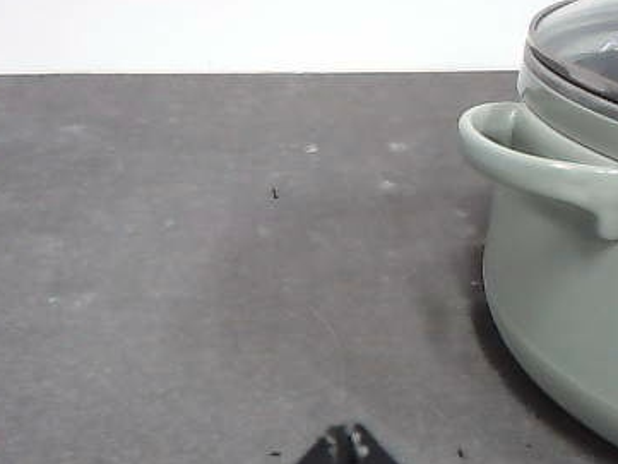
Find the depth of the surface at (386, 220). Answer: 0.483 m
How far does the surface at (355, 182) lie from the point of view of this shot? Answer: 0.536 m
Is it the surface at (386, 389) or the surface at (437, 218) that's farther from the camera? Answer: The surface at (437, 218)
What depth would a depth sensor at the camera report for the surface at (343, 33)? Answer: 0.768 m
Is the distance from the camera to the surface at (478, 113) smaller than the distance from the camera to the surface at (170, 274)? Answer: Yes
